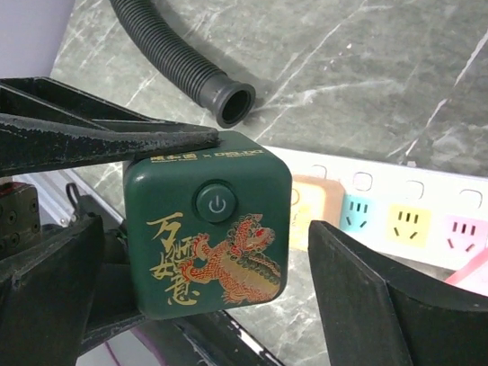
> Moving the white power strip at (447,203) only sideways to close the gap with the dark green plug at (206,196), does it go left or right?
left
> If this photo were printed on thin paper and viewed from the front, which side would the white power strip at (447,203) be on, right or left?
right
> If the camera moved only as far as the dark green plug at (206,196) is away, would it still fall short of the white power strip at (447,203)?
yes
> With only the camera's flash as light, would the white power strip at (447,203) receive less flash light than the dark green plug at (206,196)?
yes
